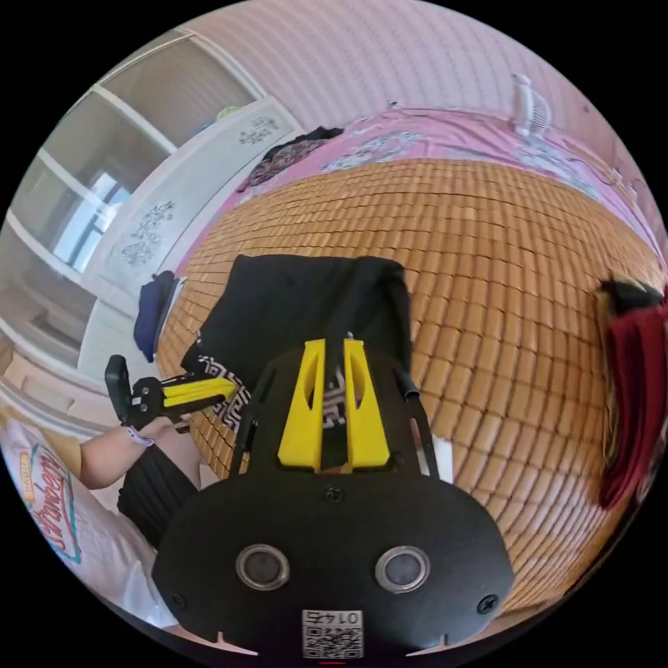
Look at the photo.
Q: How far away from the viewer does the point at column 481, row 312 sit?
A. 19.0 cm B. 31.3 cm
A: A. 19.0 cm
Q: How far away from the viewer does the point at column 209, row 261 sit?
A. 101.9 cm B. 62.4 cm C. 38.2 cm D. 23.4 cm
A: B. 62.4 cm
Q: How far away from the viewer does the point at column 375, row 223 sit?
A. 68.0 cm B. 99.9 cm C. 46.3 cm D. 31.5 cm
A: D. 31.5 cm
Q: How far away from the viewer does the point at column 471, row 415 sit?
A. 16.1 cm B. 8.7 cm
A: A. 16.1 cm
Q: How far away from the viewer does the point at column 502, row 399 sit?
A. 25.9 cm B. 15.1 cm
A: B. 15.1 cm
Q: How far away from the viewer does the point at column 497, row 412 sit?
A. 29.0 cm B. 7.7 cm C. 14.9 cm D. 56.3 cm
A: C. 14.9 cm
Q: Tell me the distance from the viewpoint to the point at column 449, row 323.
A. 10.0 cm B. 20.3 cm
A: B. 20.3 cm
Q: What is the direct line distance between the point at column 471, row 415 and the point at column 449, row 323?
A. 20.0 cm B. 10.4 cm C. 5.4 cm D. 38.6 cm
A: B. 10.4 cm
